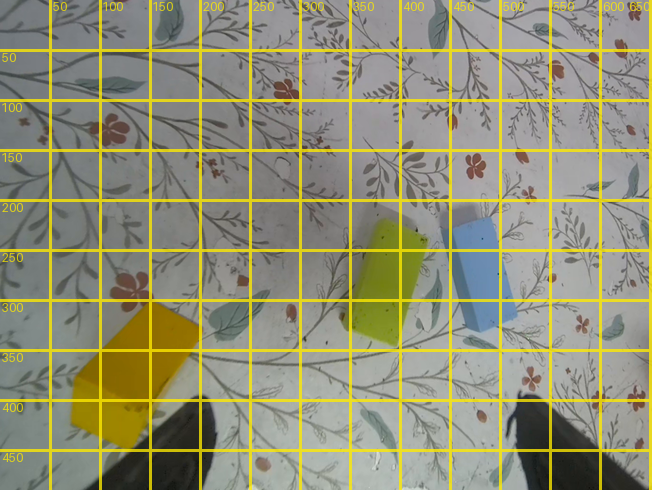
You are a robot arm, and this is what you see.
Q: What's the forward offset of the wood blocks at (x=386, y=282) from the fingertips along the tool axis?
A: Around 8.5 centimetres forward.
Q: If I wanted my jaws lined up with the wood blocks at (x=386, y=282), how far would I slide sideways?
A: 1.1 centimetres to the right to line up with the wood blocks at (x=386, y=282).
